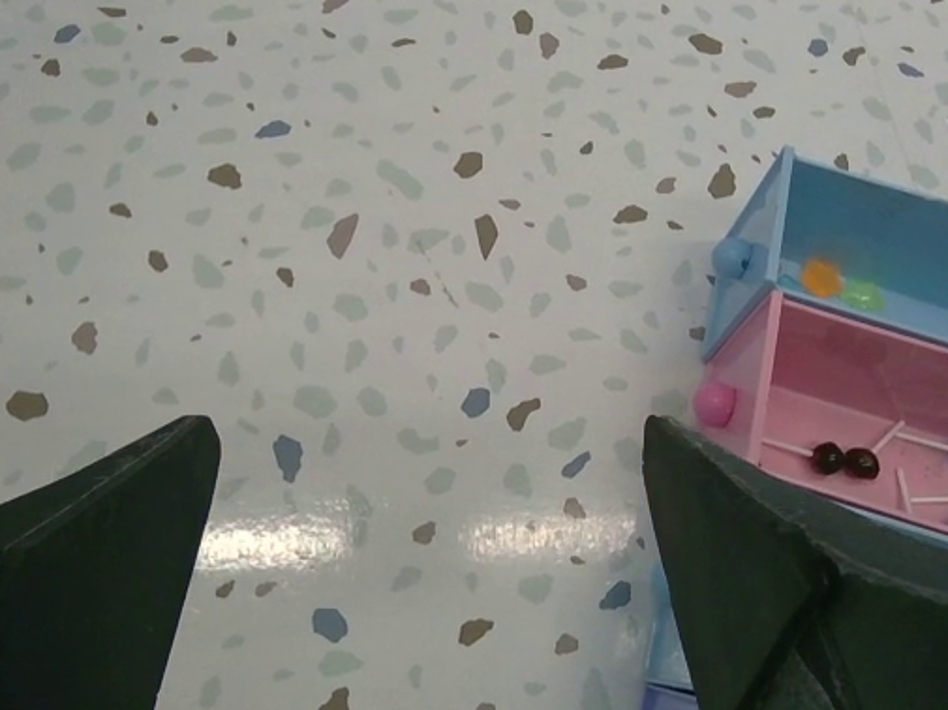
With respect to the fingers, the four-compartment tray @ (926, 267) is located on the right.
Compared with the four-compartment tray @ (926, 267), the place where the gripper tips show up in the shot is lower.
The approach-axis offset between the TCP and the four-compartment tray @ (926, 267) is 0.17 m.
